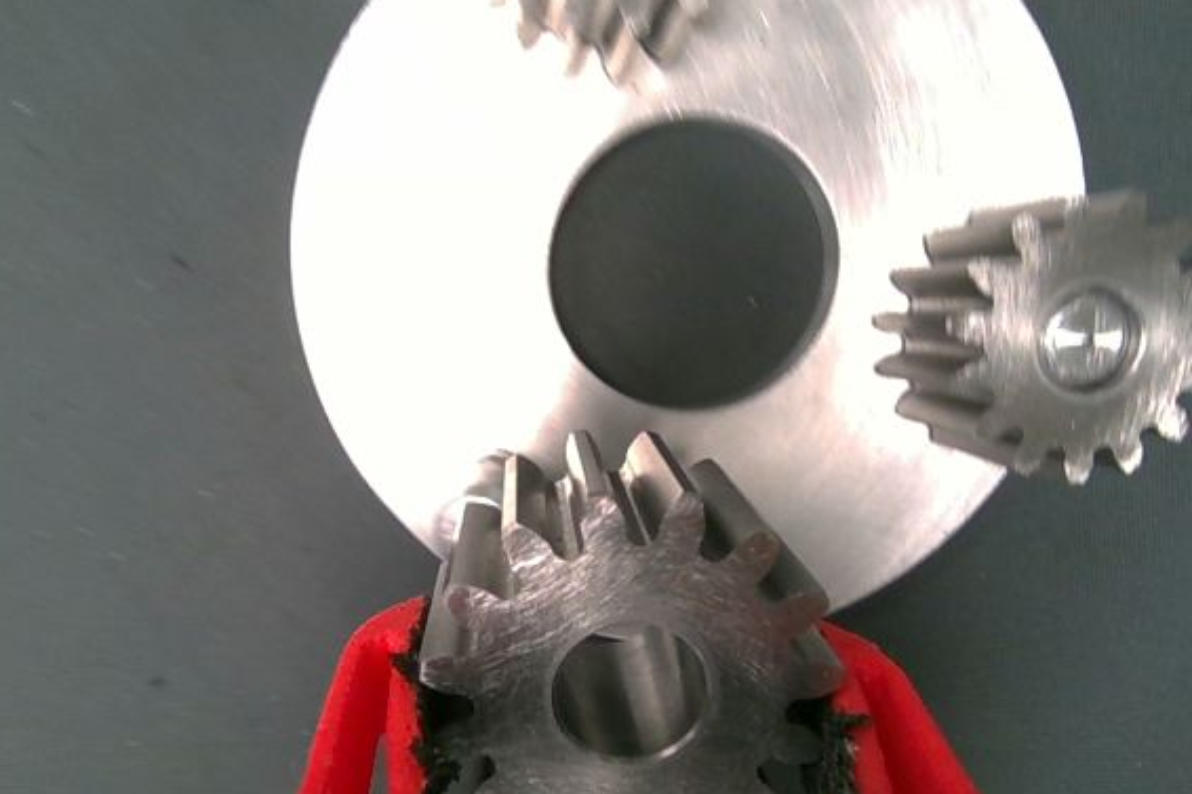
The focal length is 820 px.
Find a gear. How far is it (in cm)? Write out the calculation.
Position in the image: (624, 620)
Opposite edges: (437, 589), (784, 711)
Size in pixels = sqrt((784 - 437)^2 + (711 - 589)^2) = 368 px
Physical size: about 3.6 cm
Distance = focal length * physical size / size in pixels = 820 * 3.6 / 368 = 8.0 cm
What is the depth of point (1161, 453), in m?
0.151
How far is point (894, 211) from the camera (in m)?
0.137
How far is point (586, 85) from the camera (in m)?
0.133
